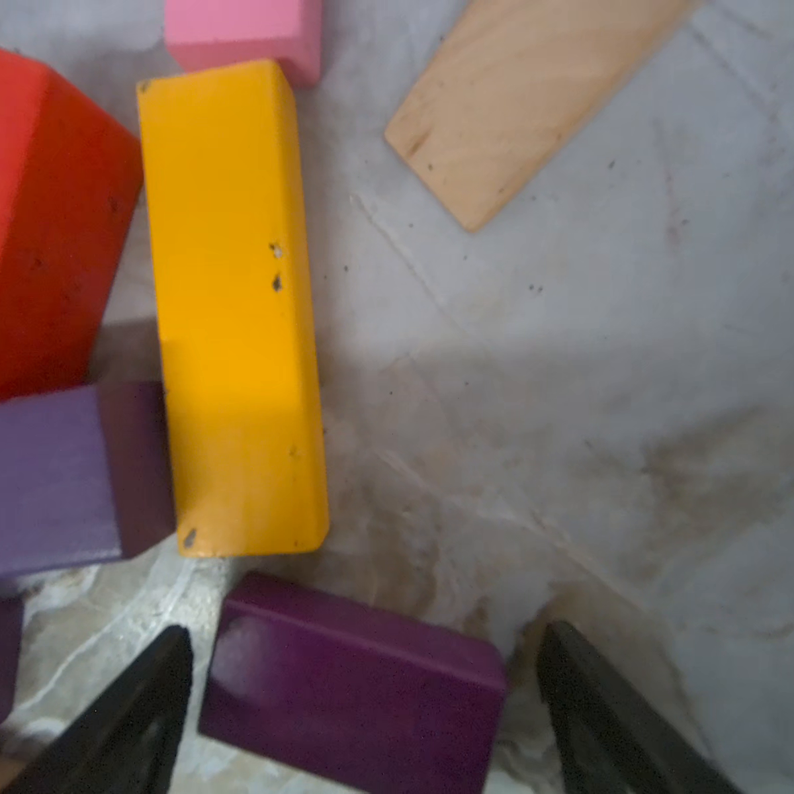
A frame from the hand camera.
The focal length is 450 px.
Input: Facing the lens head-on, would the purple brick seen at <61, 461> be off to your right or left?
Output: right
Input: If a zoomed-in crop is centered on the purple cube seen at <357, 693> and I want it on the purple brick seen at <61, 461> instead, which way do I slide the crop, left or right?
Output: left
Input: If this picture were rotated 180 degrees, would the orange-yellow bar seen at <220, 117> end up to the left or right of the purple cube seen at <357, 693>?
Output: right
